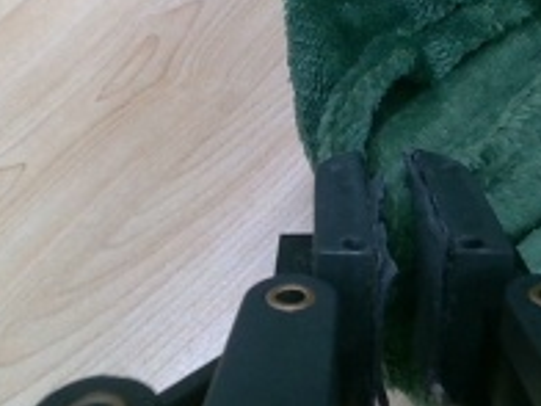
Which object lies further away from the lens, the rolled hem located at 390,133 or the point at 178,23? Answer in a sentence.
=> The point at 178,23 is the farther one.
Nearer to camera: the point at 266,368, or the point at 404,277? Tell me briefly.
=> Looks like the point at 266,368.
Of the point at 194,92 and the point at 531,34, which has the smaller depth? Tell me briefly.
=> The point at 531,34, by the look of it.
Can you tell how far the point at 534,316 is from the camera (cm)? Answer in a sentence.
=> That's 6.6 cm.
